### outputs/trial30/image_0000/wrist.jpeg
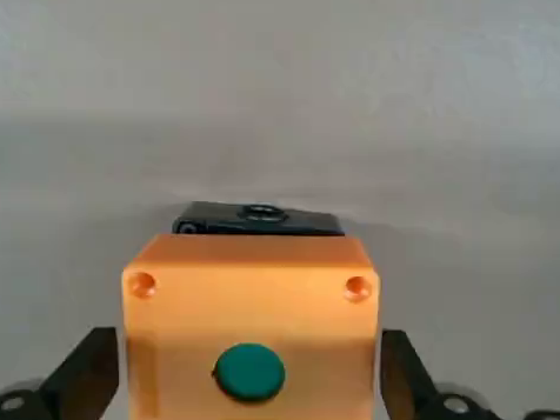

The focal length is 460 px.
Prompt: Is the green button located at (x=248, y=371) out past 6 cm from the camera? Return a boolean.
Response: true

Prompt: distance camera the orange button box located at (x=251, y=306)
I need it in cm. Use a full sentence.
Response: The orange button box located at (x=251, y=306) appears at a camera distance of 14 cm.

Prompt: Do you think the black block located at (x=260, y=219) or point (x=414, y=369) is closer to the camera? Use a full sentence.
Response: Between the black block located at (x=260, y=219) and point (x=414, y=369), the one that comes first in depth is point (x=414, y=369).

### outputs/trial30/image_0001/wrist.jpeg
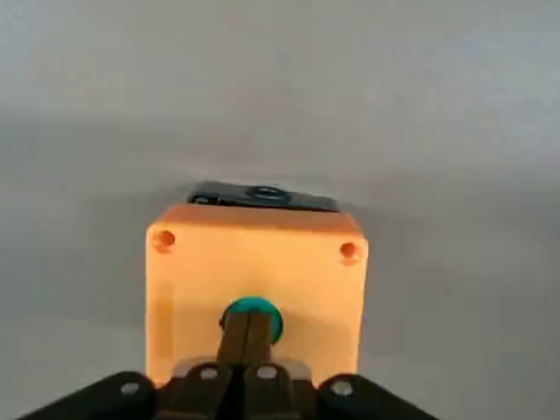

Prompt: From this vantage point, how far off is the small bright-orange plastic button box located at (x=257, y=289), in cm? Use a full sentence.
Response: The z-distance from the camera to the small bright-orange plastic button box located at (x=257, y=289) is 17 cm.

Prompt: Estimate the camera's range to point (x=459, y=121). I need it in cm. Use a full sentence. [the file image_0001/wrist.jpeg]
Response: The depth of point (x=459, y=121) is 23 cm.

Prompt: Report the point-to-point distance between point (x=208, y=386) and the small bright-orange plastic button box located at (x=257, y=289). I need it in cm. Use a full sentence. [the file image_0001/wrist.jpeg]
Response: Between point (x=208, y=386) and the small bright-orange plastic button box located at (x=257, y=289), the distance is 6 cm.

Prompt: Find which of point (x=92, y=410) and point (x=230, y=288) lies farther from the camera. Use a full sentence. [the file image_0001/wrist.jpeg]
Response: Checking point (x=92, y=410) against point (x=230, y=288), the farther from the camera turns out to be point (x=230, y=288).

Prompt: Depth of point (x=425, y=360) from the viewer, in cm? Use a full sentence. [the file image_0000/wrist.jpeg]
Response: The distance between the lens and point (x=425, y=360) is 23 cm.

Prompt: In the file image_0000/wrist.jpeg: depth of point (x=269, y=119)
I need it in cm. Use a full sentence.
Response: The distance between the lens and point (x=269, y=119) is 20 cm.

